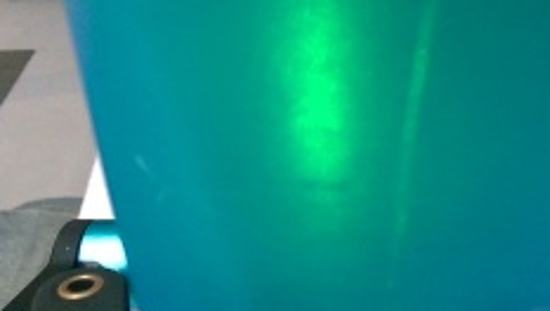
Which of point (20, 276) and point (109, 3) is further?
point (20, 276)

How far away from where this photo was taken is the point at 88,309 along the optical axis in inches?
2.86

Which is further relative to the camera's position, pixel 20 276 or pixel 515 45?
pixel 20 276

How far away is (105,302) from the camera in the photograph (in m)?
0.074

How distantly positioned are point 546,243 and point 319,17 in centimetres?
3.3

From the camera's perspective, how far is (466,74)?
0.041m

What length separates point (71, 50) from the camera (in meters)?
1.719

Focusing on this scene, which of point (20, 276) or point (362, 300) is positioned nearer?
point (362, 300)

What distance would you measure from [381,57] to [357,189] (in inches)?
0.50

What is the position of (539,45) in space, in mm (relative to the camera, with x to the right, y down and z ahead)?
(21, -9, 40)

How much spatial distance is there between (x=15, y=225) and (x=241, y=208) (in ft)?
1.153

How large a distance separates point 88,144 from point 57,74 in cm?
39.2

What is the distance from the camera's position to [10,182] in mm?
1248

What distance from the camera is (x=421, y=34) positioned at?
0.040 meters

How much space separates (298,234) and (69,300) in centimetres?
4.2

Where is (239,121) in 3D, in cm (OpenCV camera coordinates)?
(-0.3, -0.3, 4.6)

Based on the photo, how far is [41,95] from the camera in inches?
60.20

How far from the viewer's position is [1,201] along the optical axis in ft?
3.927

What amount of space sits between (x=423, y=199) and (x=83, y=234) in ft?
0.224

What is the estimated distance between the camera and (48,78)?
1.594 meters

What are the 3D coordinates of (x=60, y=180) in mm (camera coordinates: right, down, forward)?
(-521, 60, 1249)
